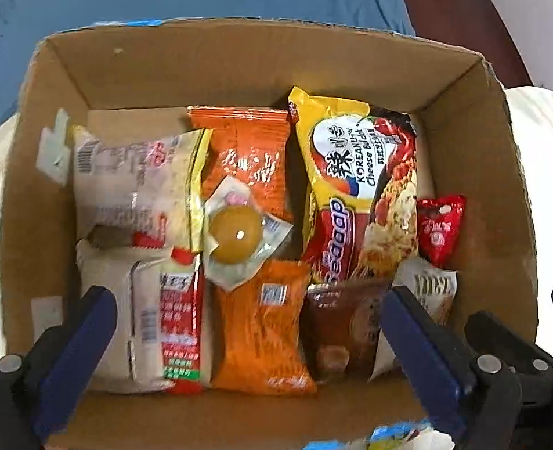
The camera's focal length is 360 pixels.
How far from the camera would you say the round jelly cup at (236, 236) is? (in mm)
235 mm
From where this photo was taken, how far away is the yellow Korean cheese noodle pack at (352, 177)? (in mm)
250 mm
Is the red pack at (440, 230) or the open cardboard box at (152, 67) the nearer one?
the open cardboard box
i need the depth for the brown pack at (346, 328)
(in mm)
238 mm
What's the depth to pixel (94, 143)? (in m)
0.224 m
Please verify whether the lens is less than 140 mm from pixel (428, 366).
yes
